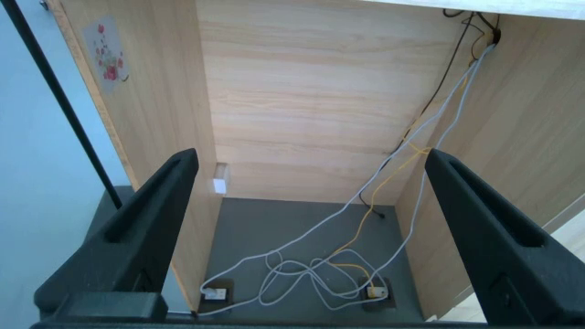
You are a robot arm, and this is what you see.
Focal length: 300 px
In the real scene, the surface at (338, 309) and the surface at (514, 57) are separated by 80.8 cm, point to point.
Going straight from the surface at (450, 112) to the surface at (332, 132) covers 33.6 cm.
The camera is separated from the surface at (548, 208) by 57.7 cm.
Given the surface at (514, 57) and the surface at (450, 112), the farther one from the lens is the surface at (450, 112).
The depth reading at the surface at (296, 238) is 108.1 cm.
